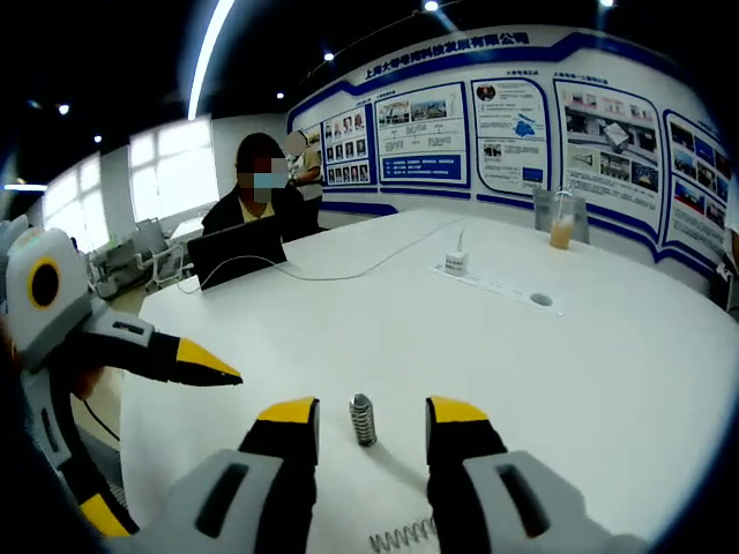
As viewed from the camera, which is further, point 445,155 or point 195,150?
point 195,150

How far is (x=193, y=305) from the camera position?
39.1 centimetres

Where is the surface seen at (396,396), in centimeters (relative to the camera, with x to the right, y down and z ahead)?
(2.1, 10.4, 20.9)

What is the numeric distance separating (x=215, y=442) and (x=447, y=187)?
8.126ft

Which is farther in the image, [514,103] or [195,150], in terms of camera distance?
[195,150]

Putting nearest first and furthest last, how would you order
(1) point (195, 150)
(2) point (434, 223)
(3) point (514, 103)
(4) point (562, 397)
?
(4) point (562, 397) → (2) point (434, 223) → (3) point (514, 103) → (1) point (195, 150)

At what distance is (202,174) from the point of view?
10.596 feet

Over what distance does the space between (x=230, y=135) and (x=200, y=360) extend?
16.381 ft

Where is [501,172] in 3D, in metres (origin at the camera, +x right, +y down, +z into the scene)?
(1.092, -0.965, 1.709)

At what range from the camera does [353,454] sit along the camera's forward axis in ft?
0.514

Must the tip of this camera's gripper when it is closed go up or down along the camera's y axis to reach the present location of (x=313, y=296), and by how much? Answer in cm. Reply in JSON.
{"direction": "up", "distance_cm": 4.4}

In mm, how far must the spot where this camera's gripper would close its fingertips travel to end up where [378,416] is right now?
83

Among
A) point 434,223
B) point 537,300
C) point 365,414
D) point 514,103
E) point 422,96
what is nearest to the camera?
point 365,414

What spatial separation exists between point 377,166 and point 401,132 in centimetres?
57.1

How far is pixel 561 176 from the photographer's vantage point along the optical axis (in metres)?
1.321

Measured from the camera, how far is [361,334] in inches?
11.84

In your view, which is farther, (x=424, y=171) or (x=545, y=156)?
(x=424, y=171)

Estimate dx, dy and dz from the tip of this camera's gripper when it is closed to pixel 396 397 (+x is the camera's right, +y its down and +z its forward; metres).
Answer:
(0.017, 0.043, 0.083)

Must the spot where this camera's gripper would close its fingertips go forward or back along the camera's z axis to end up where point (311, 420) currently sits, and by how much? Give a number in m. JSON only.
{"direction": "back", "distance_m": 0.049}

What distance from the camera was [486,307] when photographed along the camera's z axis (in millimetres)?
332

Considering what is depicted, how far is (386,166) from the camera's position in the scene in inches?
103.18

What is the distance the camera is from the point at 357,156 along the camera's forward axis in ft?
9.418

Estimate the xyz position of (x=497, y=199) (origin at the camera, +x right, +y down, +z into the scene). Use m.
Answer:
(1.090, -0.764, 1.859)

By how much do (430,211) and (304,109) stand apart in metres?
3.808

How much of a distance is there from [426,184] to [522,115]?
124.3cm

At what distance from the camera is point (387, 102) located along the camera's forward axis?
7.141 feet

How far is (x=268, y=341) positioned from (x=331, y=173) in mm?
3620
